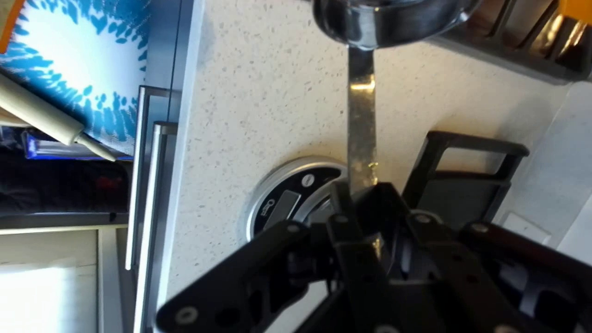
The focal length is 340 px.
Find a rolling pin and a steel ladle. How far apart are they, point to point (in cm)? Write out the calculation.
Rolling pin: at (41, 108), depth ≈ 76.4 cm
Steel ladle: at (362, 115), depth ≈ 16.6 cm
Gap across the image ≈ 61.6 cm
Depth gap = 76.4 − 16.6 = 59.8 cm
Straight-line distance = √(gap across the image² + depth gap²) = √(61.6² + 59.8²) = 85.9 cm
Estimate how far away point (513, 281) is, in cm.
10.7
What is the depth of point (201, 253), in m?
0.373
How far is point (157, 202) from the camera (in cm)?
41.3
